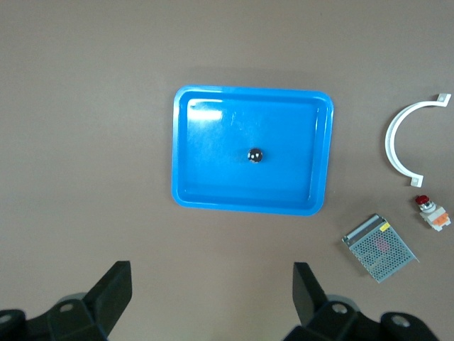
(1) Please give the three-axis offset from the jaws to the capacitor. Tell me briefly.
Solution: 6.1 centimetres right, 6.6 centimetres up and 41.4 centimetres forward to reach the capacitor.
